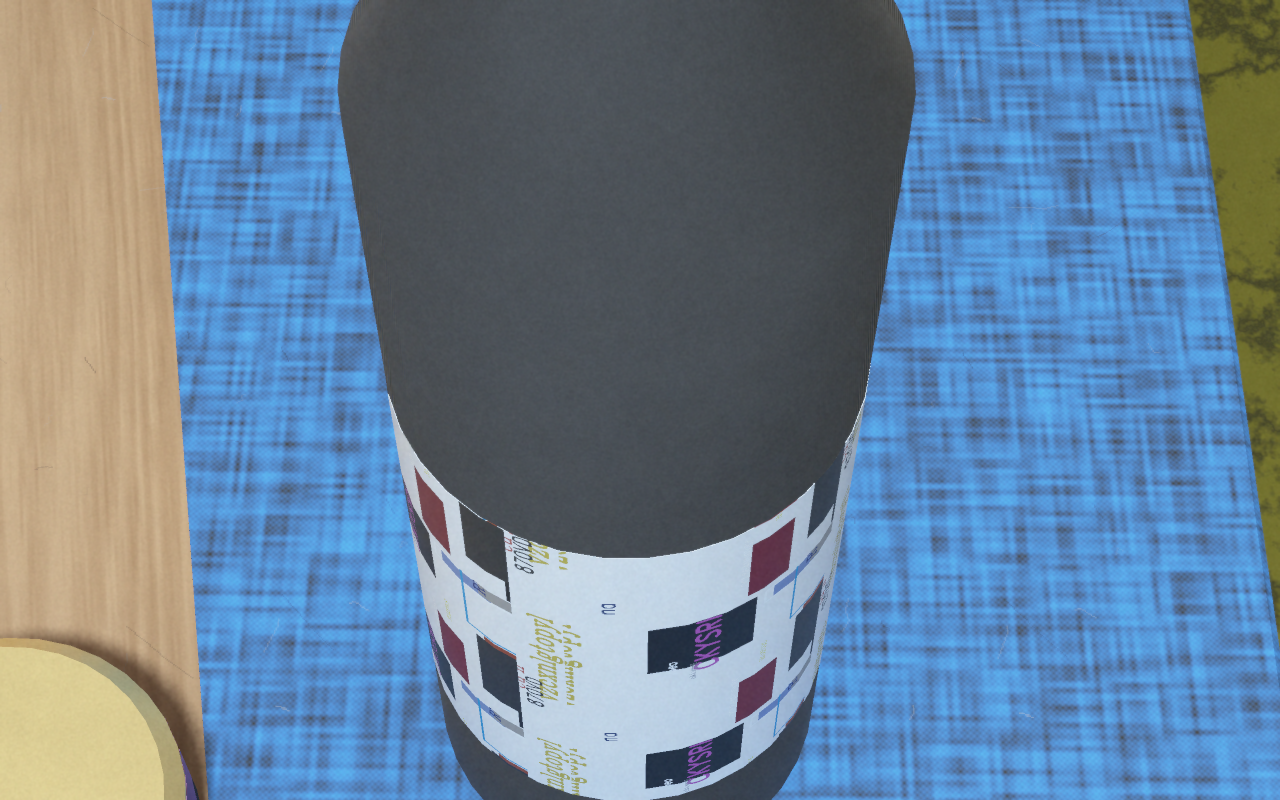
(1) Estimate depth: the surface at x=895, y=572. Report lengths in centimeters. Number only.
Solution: 57.4
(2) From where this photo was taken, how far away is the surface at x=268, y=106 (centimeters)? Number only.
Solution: 64.6
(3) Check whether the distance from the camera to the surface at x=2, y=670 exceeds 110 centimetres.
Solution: no
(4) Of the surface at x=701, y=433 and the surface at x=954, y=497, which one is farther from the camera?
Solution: surface at x=954, y=497
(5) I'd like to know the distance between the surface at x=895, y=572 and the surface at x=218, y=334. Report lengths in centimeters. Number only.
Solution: 18.4
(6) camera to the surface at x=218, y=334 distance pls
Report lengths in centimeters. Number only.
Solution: 60.8
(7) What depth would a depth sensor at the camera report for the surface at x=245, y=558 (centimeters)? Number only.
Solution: 57.5
